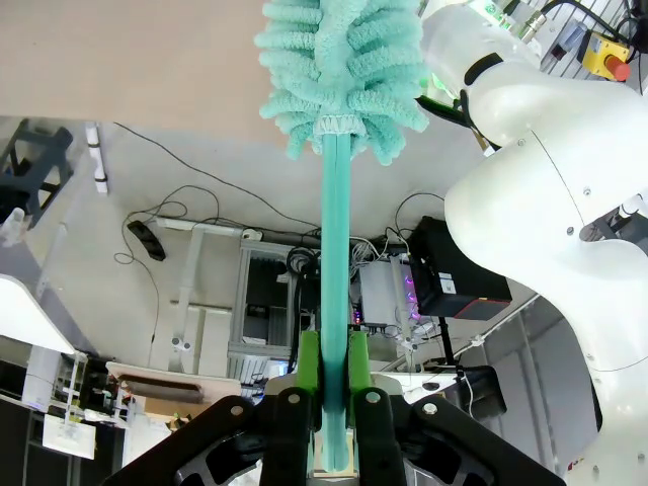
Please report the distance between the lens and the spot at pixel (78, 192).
1.68 meters
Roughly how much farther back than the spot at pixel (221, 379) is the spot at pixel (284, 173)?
0.27 meters
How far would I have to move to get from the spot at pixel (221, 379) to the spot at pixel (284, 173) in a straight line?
0.96 meters
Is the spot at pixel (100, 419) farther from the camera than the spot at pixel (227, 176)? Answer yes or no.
Yes
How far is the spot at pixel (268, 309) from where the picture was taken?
2.18 meters
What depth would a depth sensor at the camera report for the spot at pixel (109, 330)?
3.14 meters
